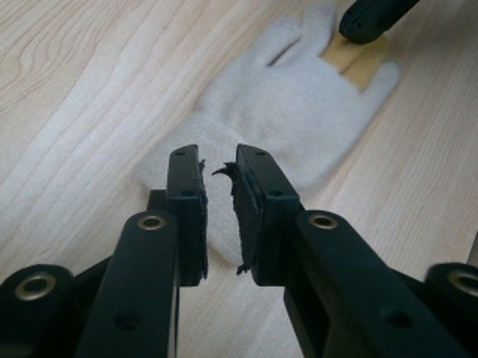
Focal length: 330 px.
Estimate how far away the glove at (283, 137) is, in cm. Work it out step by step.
Actual size ≈ 9.3 cm
Opposite edges: (216, 76), (326, 177)
Size in pixels = √((326 - 216)² + (177 - 76)²) = 149 px
Depth = focal length · actual size / size in pixels = 330 · 9.3 / 149 = 20.6 cm
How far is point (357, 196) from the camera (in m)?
0.192
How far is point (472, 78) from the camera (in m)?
0.241
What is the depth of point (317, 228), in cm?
7.2
